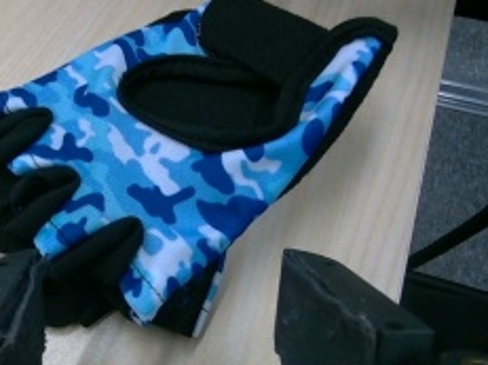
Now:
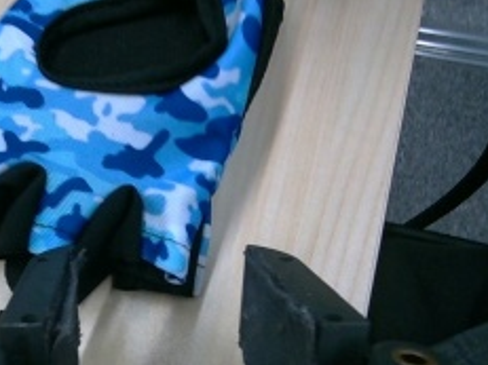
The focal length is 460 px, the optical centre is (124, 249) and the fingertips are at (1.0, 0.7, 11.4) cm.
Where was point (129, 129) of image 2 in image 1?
[165, 175]
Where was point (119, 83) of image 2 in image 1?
[176, 130]
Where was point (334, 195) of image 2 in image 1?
[358, 245]
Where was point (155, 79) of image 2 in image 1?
[206, 138]
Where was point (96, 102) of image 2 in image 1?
[149, 138]
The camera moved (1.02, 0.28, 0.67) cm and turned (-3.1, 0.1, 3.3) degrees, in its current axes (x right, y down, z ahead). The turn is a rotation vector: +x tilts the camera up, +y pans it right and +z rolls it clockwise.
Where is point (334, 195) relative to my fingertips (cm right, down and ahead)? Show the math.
Same point in image 1: (358, 245)
Lens distortion: small
Without the rotation = (358, 245) rotated by (3.1, -0.1, -3.3) degrees = (356, 207)
Parallax in x = 356 - 334 = 22 px
Pixels from centre = 356 - 124 = 232 px
Depth = (focal length * move right - pixels from centre * move ahead) / parallax = (460 * 1.02 - 232 * 0.67) / 22 = (469.2 - 155.44) / 22 = 313.76 / 22 = 14.3 cm
Right of the camera = (x - centre x) * depth / focal length = (334 - 124) * 14.3 / 460 = 6.5 cm
Down from the camera = (y - centre y) * depth / focal length = (195 - 249) * 14.3 / 460 = -1.7 cm
Offset = (right, down, depth) - fingertips = (6.5, -1.7, 14.3) - (1.0, 0.7, 11.4) = (5.5, -2.4, 2.9) cm
Is that point where the fingertips would close? no
